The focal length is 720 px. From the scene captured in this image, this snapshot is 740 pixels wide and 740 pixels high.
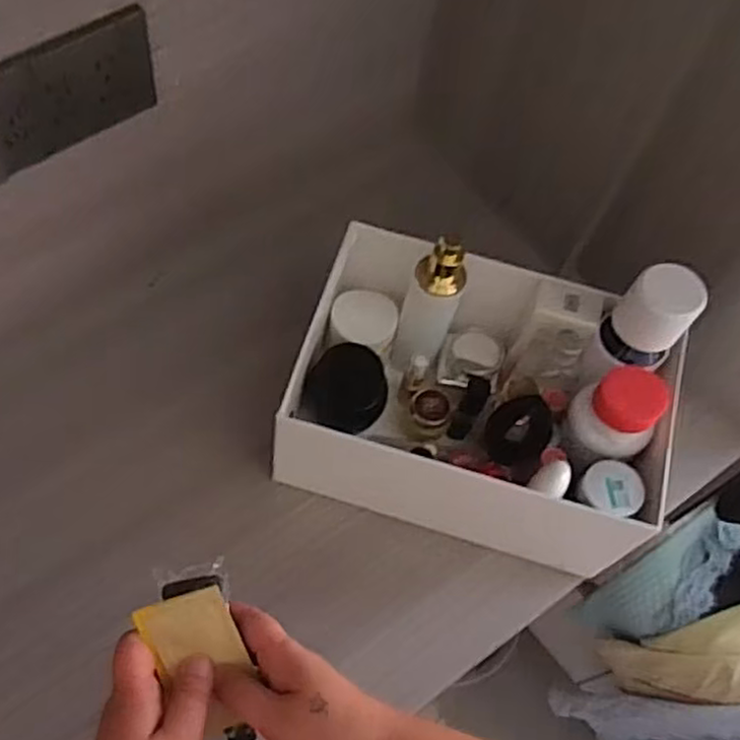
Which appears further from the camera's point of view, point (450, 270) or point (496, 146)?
point (496, 146)

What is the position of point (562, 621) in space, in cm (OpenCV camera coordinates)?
(34.5, 46.2, 127.8)

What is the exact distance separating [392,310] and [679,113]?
26.3cm

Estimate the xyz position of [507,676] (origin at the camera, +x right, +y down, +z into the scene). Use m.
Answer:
(0.264, 0.598, 1.334)

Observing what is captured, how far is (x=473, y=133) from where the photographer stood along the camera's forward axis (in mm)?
803

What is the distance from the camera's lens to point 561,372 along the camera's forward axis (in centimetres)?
63.2

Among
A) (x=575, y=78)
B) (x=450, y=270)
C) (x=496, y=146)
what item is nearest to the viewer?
(x=450, y=270)

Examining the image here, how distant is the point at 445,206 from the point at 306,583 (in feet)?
1.52

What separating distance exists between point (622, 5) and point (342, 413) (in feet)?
1.21

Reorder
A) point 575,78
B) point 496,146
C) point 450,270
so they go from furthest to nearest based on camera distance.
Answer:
1. point 496,146
2. point 575,78
3. point 450,270

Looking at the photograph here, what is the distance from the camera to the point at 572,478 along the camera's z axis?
0.56 m

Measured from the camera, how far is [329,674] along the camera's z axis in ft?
1.22

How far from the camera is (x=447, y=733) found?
35.4 cm

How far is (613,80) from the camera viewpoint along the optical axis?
0.68 meters

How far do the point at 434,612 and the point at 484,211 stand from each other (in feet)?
1.44

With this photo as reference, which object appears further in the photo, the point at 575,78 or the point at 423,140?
the point at 423,140

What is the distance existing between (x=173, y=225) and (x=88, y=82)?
0.19 meters

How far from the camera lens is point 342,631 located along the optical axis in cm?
57.8

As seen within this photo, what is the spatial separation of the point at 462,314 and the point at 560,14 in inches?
9.55

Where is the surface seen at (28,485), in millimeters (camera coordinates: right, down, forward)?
(-305, 103, 599)

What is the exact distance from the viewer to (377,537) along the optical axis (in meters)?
0.62

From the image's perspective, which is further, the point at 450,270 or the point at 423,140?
the point at 423,140

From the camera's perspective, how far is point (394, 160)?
2.885 ft
